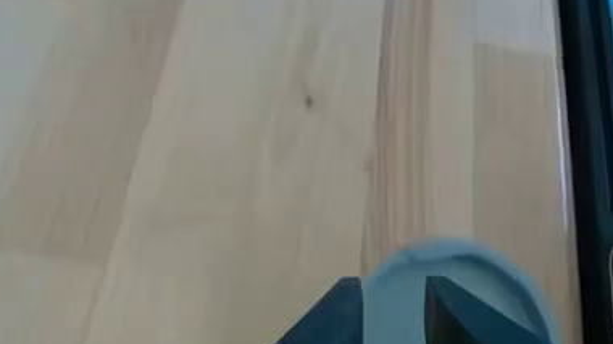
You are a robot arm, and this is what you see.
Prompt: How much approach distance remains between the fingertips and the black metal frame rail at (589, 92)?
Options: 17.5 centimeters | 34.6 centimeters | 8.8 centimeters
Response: 17.5 centimeters

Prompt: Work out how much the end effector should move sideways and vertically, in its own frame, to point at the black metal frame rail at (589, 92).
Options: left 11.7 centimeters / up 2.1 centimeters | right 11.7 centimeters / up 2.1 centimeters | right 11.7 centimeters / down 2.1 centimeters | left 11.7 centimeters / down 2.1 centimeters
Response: right 11.7 centimeters / up 2.1 centimeters

